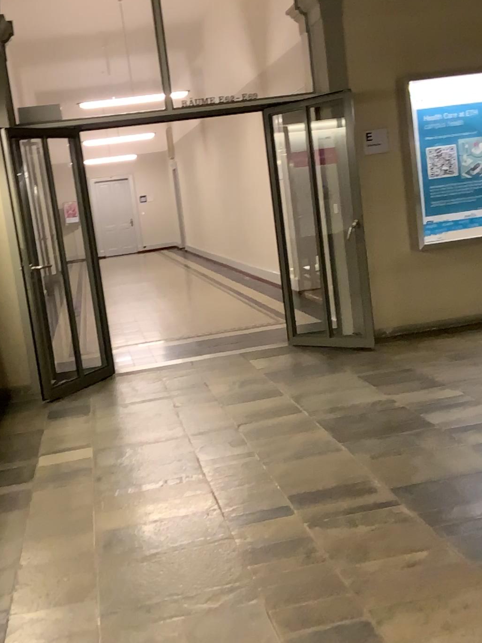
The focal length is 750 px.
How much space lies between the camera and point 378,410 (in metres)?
4.60

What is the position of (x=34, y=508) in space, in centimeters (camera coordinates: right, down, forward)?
(-102, 92, 368)

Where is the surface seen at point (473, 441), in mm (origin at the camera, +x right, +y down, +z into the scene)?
(1188, 613, 3915)

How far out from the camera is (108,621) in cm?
264

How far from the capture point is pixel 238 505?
137 inches

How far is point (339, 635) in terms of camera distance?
7.98 ft

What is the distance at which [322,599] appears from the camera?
8.65ft

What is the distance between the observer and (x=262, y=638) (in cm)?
246

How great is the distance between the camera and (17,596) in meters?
2.87

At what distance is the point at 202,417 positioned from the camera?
482cm

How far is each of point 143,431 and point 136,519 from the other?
4.15 ft

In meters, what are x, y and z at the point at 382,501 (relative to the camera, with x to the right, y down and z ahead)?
(0.62, 0.79, 3.35)

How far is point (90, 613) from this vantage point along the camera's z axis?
8.86 ft
